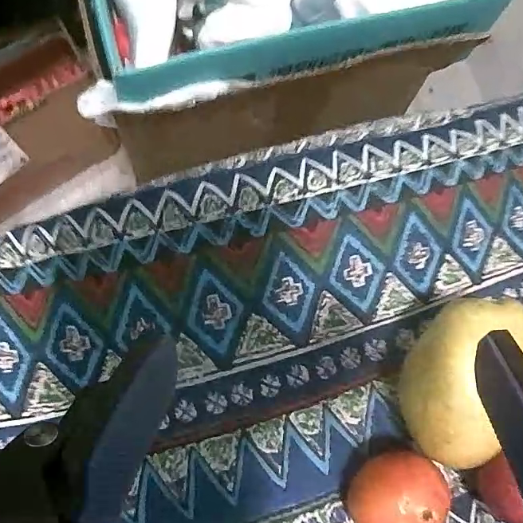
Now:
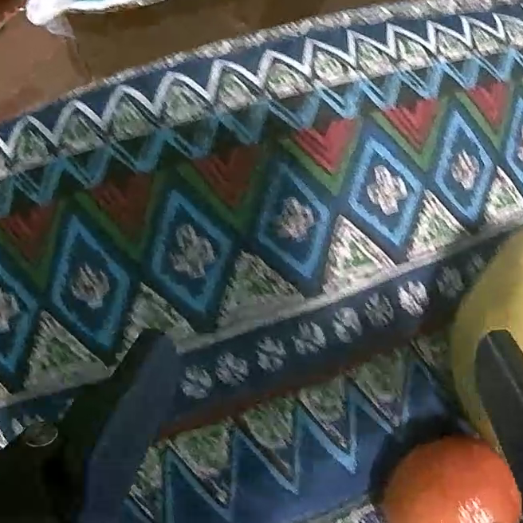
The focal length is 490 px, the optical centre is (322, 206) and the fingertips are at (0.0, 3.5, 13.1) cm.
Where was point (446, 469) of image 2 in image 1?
[394, 476]
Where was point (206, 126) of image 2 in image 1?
[228, 223]
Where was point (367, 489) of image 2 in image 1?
[337, 489]
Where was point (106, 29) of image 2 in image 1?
[144, 124]
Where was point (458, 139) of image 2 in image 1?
[413, 233]
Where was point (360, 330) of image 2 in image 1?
[335, 371]
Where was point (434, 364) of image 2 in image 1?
[389, 398]
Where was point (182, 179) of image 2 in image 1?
[210, 261]
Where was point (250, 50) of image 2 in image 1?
[260, 164]
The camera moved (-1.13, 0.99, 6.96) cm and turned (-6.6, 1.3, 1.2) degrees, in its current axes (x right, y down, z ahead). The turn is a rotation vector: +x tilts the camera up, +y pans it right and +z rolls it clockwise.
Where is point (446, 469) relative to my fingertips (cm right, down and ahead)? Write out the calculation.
In image 1: (394, 476)
Lens distortion: too large to triangulate
Depth ~ 13.4 cm
Right of the camera ~ 3.9 cm
Down from the camera ~ 8.2 cm
From the fingertips = (right, down, depth) - fingertips = (3.9, 8.2, 13.4) - (0.0, 3.5, 13.1) = (3.9, 4.7, 0.3) cm
Would the fingertips close on that exact spot? no
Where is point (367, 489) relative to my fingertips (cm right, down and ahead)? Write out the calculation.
In image 1: (337, 489)
Lens distortion: too large to triangulate
Depth ~ 15.6 cm
Right of the camera ~ 1.6 cm
Down from the camera ~ 10.3 cm
From the fingertips = (right, down, depth) - fingertips = (1.6, 10.3, 15.6) - (0.0, 3.5, 13.1) = (1.6, 6.8, 2.5) cm
Would the fingertips close on that exact spot? no
